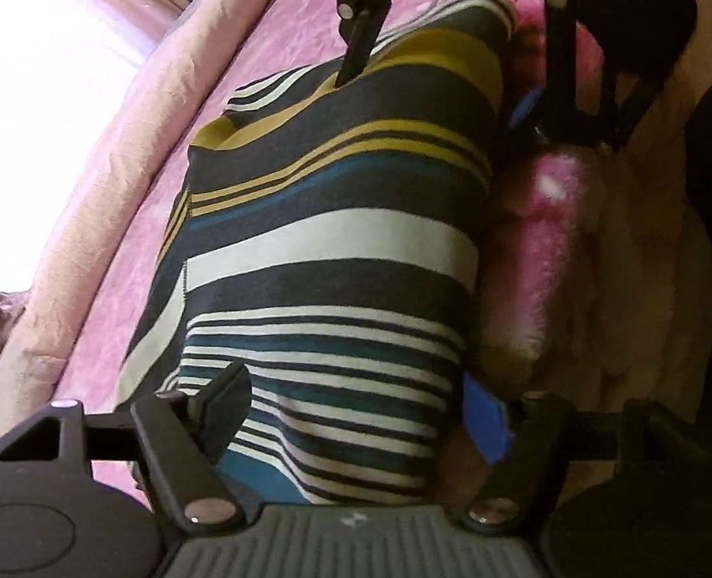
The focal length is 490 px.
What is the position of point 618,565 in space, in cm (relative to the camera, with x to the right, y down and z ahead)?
(3.3, 3.6, 4.8)

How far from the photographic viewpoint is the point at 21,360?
2.127 feet

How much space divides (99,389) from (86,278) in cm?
28.9

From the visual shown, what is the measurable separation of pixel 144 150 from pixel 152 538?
83.1 centimetres

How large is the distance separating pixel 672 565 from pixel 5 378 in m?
0.881

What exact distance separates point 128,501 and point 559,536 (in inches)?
2.43

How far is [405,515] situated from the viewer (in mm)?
64

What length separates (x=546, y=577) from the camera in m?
0.049

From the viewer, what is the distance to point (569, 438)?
0.279ft

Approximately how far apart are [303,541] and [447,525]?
2.0 cm

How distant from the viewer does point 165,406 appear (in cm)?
9.6

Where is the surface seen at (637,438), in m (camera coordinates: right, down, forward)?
(0.053, 0.029, 0.078)

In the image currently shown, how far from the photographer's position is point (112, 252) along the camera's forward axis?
28.46 inches

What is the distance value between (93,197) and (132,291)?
0.963ft

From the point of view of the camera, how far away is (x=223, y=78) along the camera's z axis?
845mm

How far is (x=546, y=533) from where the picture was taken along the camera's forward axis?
2.23 inches

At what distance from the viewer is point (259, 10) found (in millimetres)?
893

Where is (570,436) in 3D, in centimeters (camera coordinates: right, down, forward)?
(4.2, 2.9, 8.5)
